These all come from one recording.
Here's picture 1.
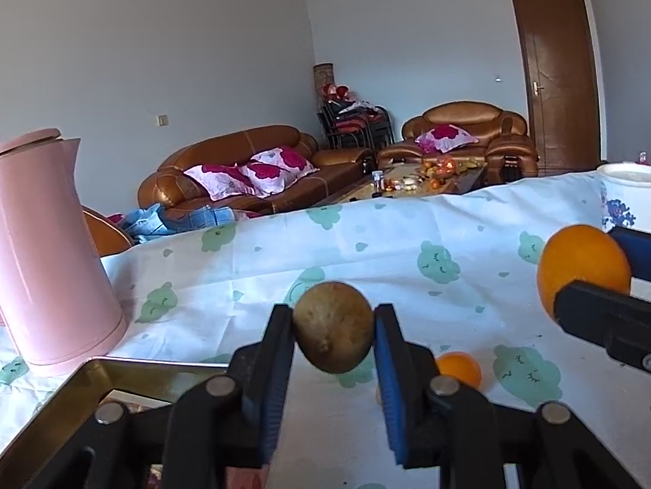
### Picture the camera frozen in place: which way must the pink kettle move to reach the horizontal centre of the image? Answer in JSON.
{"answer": "right"}

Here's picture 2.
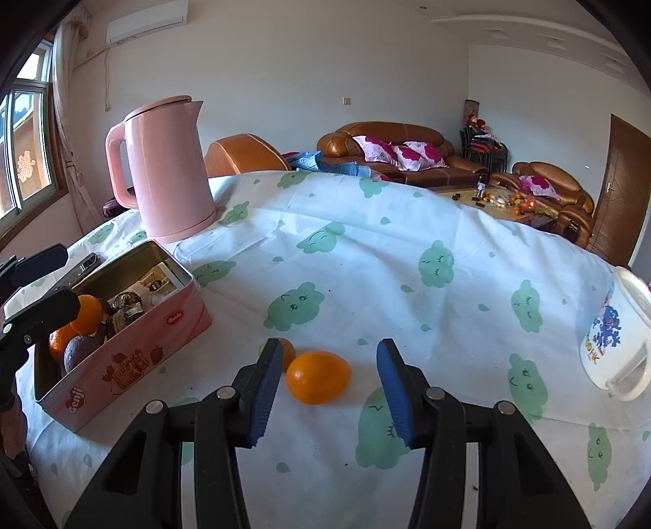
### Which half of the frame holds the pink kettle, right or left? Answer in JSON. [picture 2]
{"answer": "left"}

